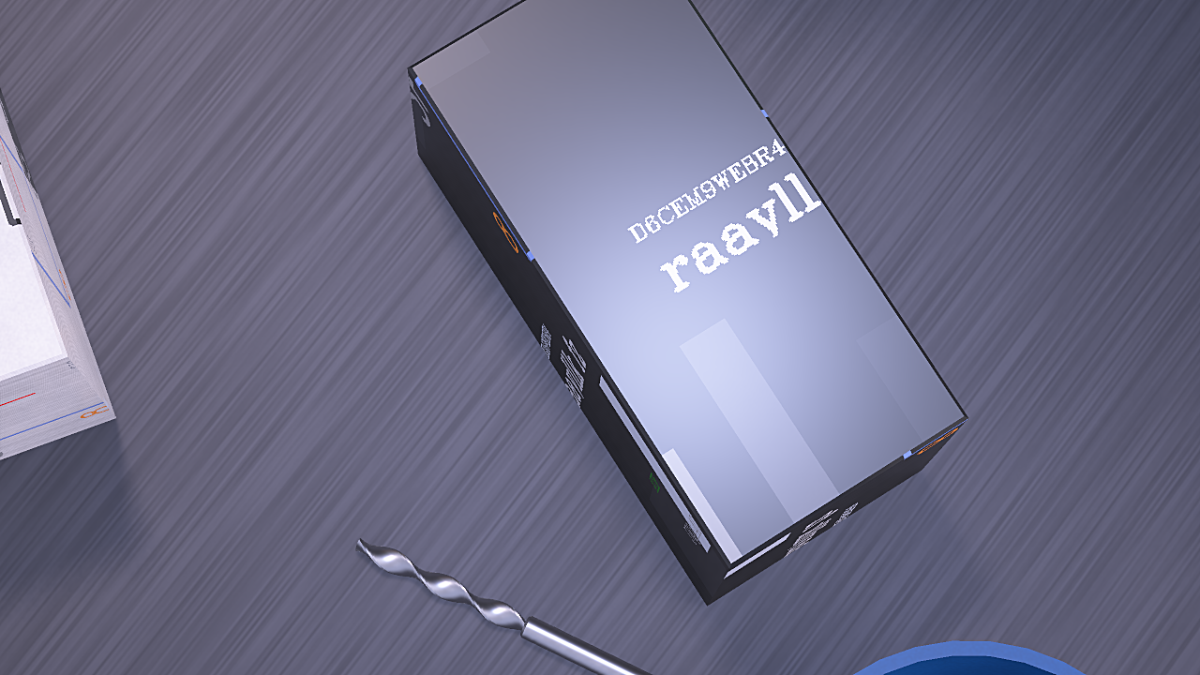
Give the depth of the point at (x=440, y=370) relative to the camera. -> 668 mm
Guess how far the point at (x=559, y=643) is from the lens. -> 650 mm
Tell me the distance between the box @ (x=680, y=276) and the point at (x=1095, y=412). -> 126 mm
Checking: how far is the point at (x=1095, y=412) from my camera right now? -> 670 mm
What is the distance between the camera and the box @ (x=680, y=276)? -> 600 mm
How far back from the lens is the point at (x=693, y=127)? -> 607 mm
